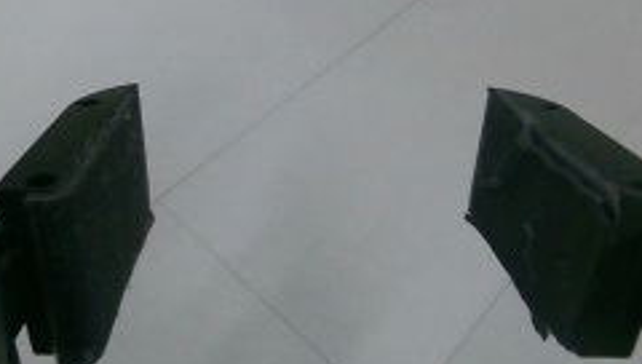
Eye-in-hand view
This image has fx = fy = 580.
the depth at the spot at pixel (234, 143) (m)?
Roughly 0.189 m from the viewpoint.

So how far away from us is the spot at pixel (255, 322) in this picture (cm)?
Estimated at 15.8 cm.

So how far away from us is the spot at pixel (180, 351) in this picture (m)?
Close to 0.150 m.

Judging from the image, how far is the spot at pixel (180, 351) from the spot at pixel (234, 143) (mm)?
It comes to 70 mm.

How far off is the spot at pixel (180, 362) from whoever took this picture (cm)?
Looks like 14.9 cm.

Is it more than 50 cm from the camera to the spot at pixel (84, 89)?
no

